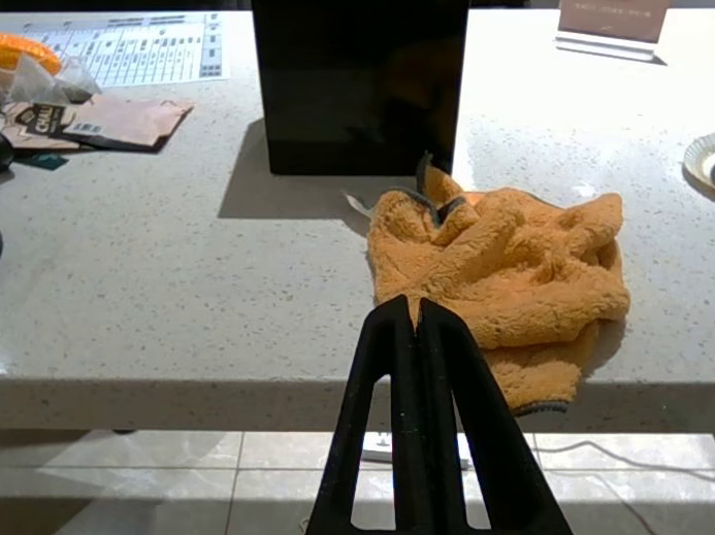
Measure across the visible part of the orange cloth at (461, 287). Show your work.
Real size ≈ 13.9 cm
Endpoints: (370, 272), (625, 314)
Apparent size = sqrt((625 - 370)^2 + (314 - 272)^2) = 258 px
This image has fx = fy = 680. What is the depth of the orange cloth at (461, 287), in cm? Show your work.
Distance from the camera = focal length * real size / apparent size = 680 * 13.9 / 258 = 36.6 cm
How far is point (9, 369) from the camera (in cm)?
34.0
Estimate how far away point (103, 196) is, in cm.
47.3
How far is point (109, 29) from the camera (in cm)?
73.9
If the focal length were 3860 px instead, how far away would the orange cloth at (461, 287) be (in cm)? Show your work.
Distance from the camera = focal length * real size / apparent size = 3860 * 13.9 / 258 = 208.0 cm
